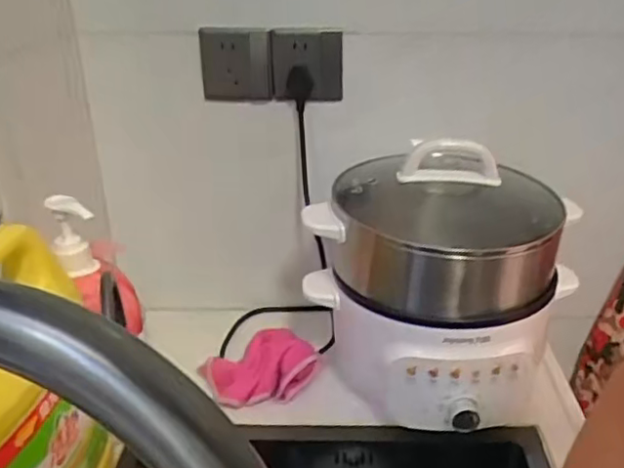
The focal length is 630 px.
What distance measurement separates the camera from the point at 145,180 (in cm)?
91.4

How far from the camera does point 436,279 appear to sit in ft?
2.029

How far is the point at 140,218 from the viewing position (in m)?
0.962

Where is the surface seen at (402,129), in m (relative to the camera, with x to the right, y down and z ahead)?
(0.139, -0.160, 0.953)

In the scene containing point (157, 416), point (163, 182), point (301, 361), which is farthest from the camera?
point (163, 182)

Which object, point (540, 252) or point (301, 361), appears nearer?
point (540, 252)

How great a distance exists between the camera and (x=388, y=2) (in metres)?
0.681

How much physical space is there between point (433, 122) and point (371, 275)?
0.413m

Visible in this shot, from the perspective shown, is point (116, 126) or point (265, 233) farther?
point (265, 233)

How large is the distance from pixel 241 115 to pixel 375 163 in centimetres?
18.7

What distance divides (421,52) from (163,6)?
33.8 centimetres

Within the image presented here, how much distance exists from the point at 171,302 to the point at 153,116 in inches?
10.60

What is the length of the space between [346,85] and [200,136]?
209mm

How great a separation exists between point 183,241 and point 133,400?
33.11 inches

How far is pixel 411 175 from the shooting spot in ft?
2.219

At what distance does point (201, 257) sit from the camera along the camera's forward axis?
1.060 m

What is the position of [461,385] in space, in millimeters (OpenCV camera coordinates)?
(154, 156, 640)

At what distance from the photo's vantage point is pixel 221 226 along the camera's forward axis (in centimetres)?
101.5

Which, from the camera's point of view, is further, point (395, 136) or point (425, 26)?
point (395, 136)

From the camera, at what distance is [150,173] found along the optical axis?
90.5 cm

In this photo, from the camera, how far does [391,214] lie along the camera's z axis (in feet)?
2.408

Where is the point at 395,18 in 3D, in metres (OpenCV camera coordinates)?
(0.098, -0.251, 0.726)

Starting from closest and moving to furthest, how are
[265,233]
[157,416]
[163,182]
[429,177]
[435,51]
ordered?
[157,416], [429,177], [435,51], [163,182], [265,233]
